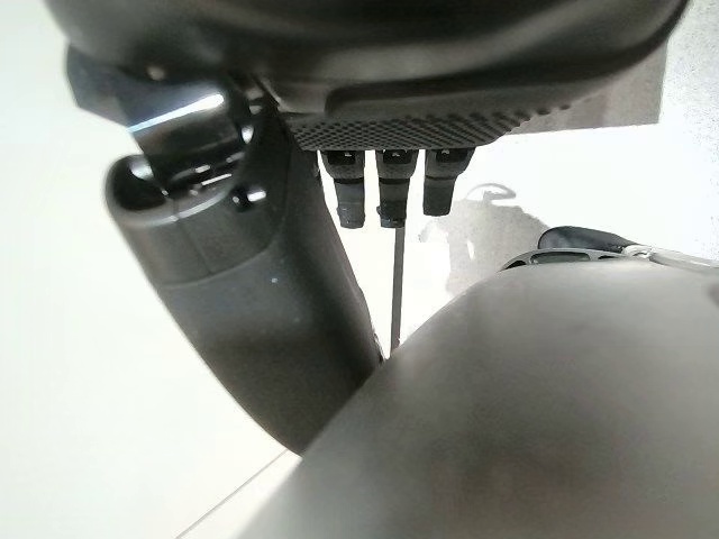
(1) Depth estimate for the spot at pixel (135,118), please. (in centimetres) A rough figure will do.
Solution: 5
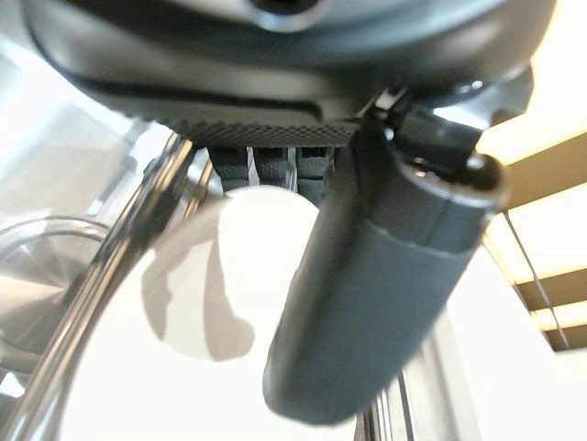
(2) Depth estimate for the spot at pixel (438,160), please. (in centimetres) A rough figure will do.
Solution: 5
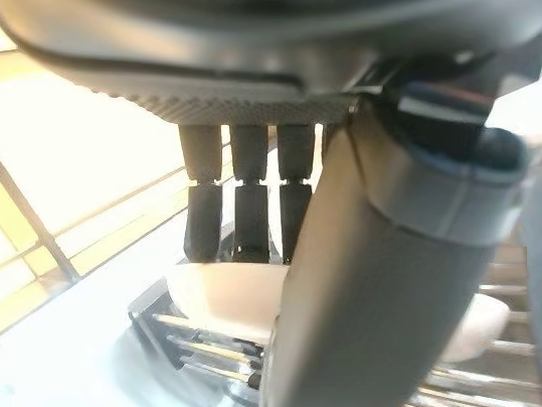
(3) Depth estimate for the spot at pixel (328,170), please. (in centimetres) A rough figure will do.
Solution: 7
